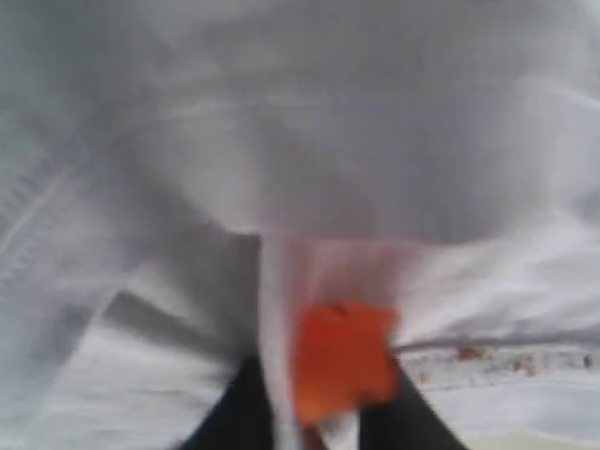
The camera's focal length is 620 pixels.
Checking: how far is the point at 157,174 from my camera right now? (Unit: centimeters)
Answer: 9.6 cm.
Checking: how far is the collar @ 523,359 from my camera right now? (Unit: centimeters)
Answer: 13.2 cm.
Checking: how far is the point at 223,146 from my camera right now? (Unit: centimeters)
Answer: 9.6 cm.
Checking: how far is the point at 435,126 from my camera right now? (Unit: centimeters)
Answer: 9.9 cm.
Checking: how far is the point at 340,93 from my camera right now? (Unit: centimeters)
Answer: 9.5 cm.
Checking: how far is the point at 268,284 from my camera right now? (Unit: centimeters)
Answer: 10.7 cm.
